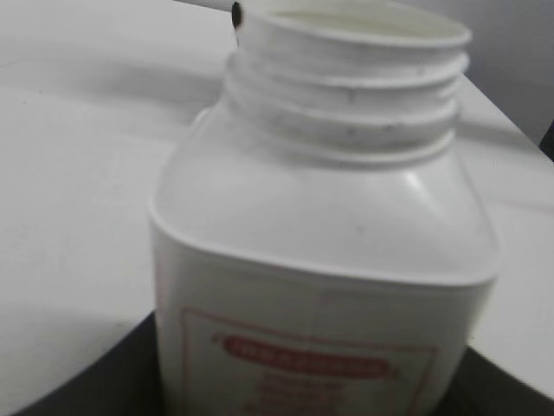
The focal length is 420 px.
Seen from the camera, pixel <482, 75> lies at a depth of 64.3 cm.
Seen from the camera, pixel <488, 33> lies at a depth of 61.4 cm.
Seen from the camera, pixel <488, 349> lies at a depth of 17.5 cm.
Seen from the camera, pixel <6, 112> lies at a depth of 26.0 cm.
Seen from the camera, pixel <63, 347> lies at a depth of 13.5 cm.
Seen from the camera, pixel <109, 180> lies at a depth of 22.0 cm.
